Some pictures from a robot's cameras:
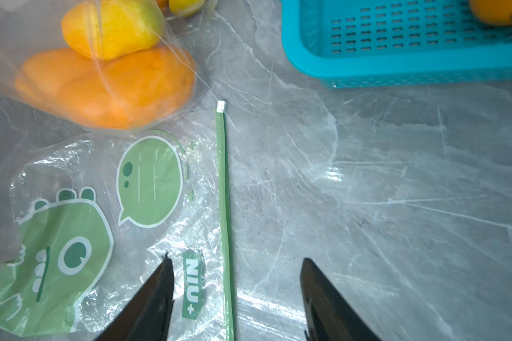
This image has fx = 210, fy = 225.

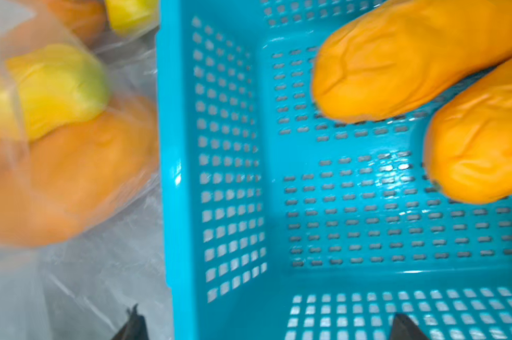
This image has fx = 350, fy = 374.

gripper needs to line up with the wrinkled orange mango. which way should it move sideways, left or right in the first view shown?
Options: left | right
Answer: left
